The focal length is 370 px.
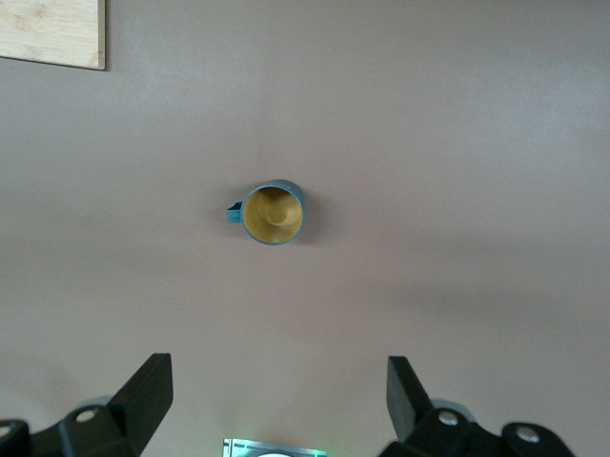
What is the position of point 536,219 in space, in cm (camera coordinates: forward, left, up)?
(55.8, -34.9, 1.6)

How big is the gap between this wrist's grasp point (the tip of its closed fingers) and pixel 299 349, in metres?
0.492

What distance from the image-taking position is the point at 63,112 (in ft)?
1.820

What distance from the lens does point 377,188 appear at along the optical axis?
0.559 metres

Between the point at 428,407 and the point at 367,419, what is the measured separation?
0.622 meters

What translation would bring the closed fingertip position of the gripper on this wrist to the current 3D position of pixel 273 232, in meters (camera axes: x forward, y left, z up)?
(0.388, 0.040, 0.056)

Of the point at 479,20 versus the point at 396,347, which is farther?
the point at 396,347

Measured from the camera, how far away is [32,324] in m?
0.648

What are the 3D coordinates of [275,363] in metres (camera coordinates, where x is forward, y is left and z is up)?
(0.642, 0.055, -0.233)

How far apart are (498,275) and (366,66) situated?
0.381 metres

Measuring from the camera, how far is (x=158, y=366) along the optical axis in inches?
5.39

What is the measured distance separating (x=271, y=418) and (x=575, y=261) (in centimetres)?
57.7

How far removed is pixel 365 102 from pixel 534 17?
9.74 inches

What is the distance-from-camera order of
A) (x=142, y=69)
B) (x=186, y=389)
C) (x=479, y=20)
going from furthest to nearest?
(x=186, y=389) → (x=142, y=69) → (x=479, y=20)

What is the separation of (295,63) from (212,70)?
0.400ft

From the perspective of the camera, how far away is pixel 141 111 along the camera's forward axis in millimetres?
549

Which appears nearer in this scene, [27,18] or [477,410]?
[27,18]

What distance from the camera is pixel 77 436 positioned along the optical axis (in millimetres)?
97

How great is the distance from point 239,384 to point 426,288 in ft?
1.207

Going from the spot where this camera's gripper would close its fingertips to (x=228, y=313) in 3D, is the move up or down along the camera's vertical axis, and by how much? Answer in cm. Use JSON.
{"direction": "down", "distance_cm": 8.2}

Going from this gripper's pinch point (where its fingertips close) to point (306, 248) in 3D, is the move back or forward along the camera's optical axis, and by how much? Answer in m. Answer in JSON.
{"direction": "forward", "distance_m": 0.425}

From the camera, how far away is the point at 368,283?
59.7cm

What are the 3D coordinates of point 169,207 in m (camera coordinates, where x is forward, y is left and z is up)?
(0.583, 0.219, 0.036)

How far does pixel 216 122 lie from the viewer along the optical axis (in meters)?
0.547

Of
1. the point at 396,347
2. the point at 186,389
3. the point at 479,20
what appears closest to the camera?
the point at 479,20

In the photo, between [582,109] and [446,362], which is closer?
[582,109]

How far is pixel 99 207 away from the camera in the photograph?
1.933 ft
